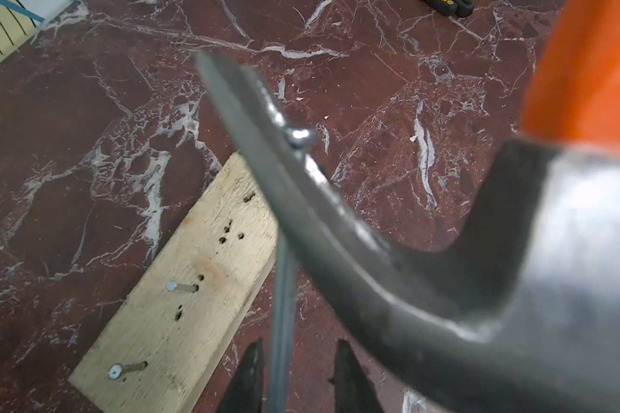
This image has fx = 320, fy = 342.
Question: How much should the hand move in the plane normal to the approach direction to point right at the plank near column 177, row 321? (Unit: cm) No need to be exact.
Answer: 9 left / 11 down

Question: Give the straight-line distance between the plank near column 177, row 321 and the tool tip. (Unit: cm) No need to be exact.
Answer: 17

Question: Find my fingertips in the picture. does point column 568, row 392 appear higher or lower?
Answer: Lower

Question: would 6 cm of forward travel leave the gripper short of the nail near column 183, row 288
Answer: Yes

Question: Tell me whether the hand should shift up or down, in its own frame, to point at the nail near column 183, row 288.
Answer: down

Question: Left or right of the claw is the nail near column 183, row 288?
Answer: left

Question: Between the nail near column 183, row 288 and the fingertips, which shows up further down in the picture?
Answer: The fingertips

